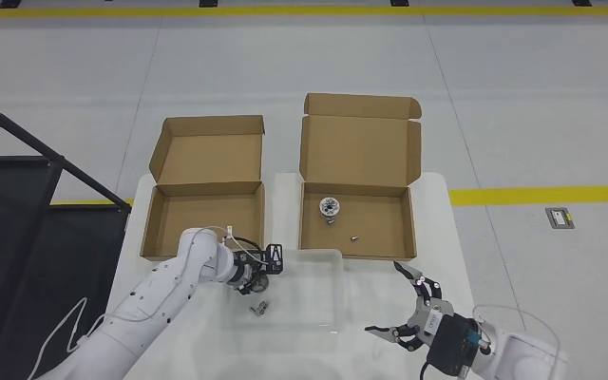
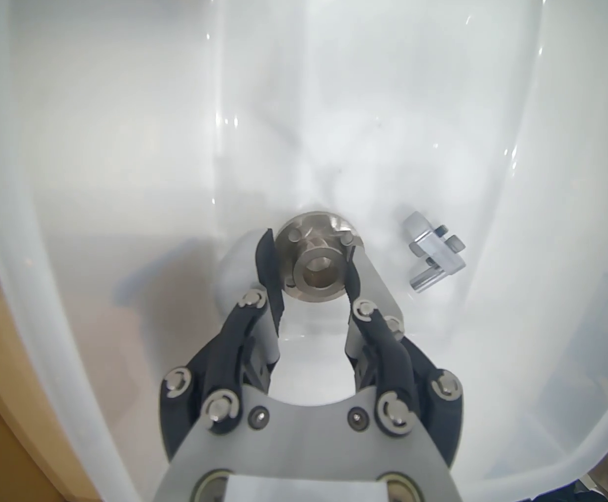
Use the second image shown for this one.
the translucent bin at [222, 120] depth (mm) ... 115
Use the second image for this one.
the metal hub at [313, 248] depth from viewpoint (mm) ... 128
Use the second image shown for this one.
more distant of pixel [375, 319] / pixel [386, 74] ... pixel [386, 74]
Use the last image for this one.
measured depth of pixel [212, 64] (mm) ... 107
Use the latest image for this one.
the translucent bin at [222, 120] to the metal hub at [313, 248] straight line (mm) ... 80
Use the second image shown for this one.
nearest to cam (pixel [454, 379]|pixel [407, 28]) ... pixel [454, 379]
